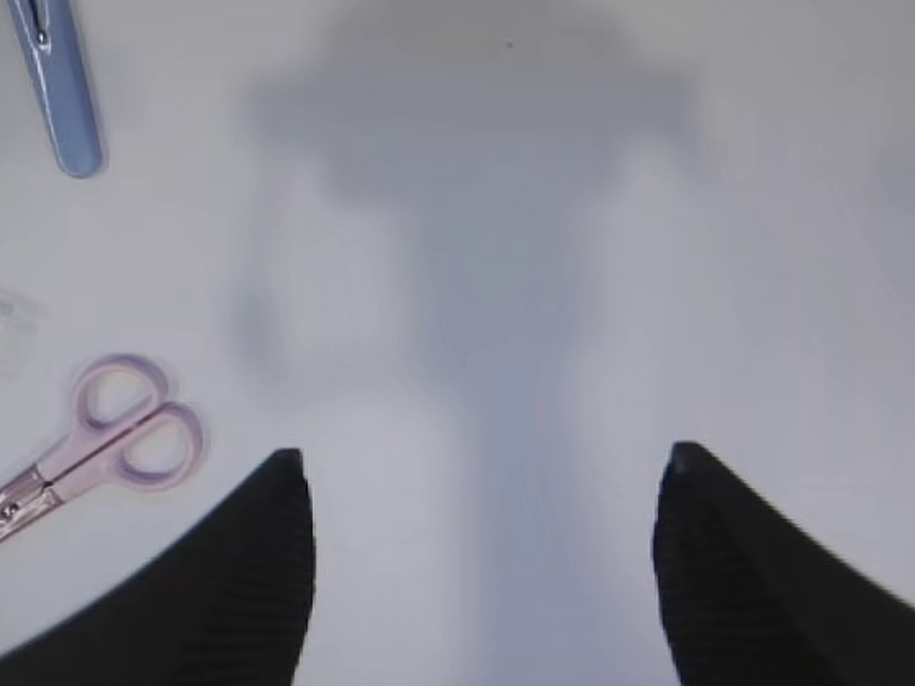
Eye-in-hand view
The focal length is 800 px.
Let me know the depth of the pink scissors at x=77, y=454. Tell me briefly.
Somewhere near 30.3 cm.
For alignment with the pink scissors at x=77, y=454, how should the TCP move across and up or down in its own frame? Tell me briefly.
The gripper should go 14.9 cm left and 10.5 cm down.
